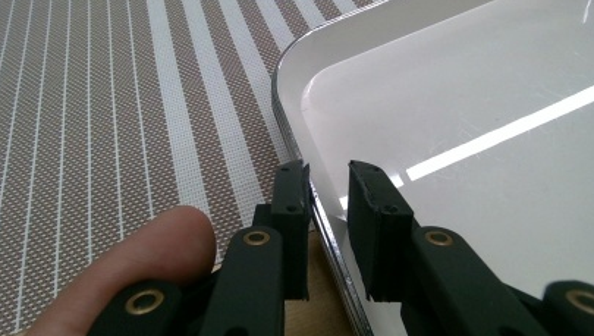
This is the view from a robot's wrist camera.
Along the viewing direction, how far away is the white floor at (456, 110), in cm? 13.5 cm
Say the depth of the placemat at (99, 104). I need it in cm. 16.5 cm
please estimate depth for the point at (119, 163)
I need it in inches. 5.7 in
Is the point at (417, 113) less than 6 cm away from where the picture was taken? no
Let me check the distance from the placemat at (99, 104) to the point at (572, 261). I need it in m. 0.210 m
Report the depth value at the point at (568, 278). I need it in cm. 9.6 cm
